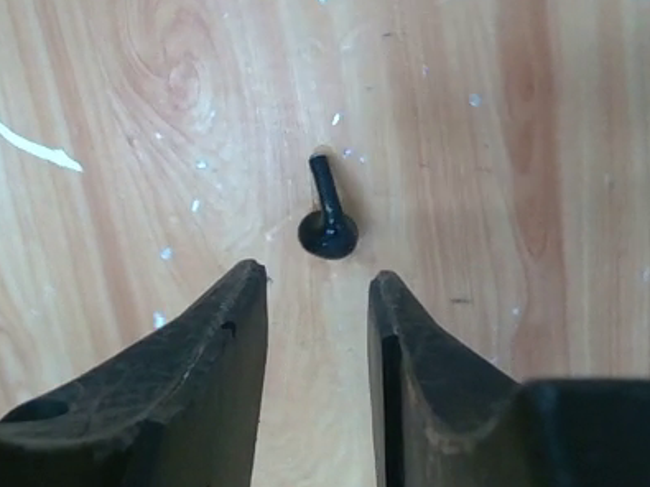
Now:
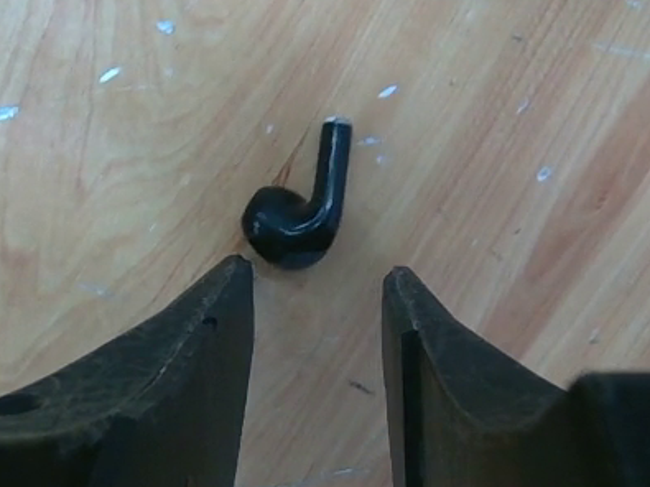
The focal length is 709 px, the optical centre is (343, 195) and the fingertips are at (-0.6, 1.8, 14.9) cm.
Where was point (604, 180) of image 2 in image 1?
[523, 74]
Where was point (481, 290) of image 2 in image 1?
[493, 199]
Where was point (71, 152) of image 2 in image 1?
[206, 254]
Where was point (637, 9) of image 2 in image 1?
out of view
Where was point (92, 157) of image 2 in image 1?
[217, 251]
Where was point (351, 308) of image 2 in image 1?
[413, 256]
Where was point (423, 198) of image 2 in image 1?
[406, 164]
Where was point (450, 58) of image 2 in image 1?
[356, 74]
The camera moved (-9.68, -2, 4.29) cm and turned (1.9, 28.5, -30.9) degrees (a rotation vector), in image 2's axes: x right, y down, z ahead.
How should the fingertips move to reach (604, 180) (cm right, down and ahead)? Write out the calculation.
Same point in image 1: (523, 74)
Lens distortion: small
Corrected for the turn = (523, 74) rotated by (-1.9, -28.5, 30.9) degrees = (210, 113)
Shift in x = 210 - 604 = -394 px
Pixels from centre = 210 - 343 = -133 px
Depth = (focal length × move right - pixels from centre × move ahead) / shift = (709 × (-9.68) - (-133) × 4.29) / (-394) = (-6863.12 - (-570.57)) / (-394) = -6292.55 / (-394) = 16.0 cm
Right of the camera = (x - centre x) × depth / focal length = (604 - 343) × 16.0 / 709 = 5.9 cm
Down from the camera = (y - centre y) × depth / focal length = (180 - 195) × 16.0 / 709 = -0.3 cm
From the fingertips = (right, down, depth) - fingertips = (5.9, -0.3, 16.0) - (-0.6, 1.8, 14.9) = (6.5, -2.1, 1.1) cm
Between the fingers? no
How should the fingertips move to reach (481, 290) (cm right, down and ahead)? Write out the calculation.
Same point in image 1: (493, 199)
Lens distortion: small
Corrected for the turn = (493, 199) rotated by (-1.9, -28.5, 30.9) degrees = (119, 204)
Shift in x = 119 - 481 = -362 px
Pixels from centre = 119 - 343 = -224 px
Depth = (focal length × move right - pixels from centre × move ahead) / shift = (709 × (-9.68) - (-224) × 4.29) / (-362) = (-6863.12 - (-960.96)) / (-362) = -5902.16 / (-362) = 16.3 cm
Right of the camera = (x - centre x) × depth / focal length = (481 - 343) × 16.3 / 709 = 3.2 cm
Down from the camera = (y - centre y) × depth / focal length = (290 - 195) × 16.3 / 709 = 2.2 cm
From the fingertips = (right, down, depth) - fingertips = (3.2, 2.2, 16.3) - (-0.6, 1.8, 14.9) = (3.8, 0.4, 1.4) cm
Between the fingers? maybe
